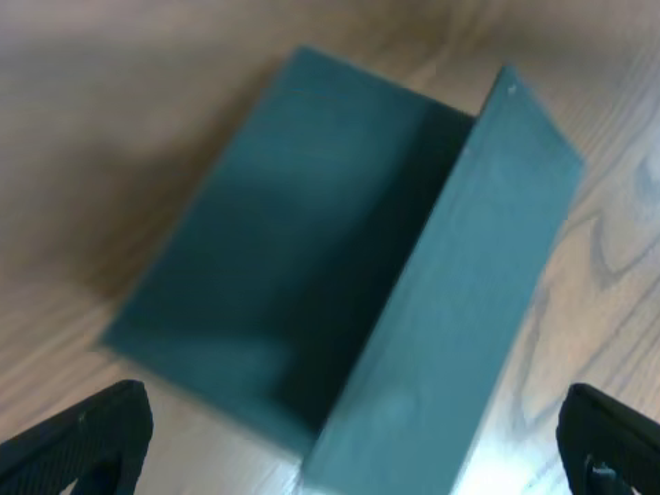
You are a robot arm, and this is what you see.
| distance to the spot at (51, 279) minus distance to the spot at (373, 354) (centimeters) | 13.0 |
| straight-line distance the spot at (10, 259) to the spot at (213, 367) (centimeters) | 18.0 |
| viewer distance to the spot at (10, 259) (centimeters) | 29.8 |
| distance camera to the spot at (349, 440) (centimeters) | 16.4 |
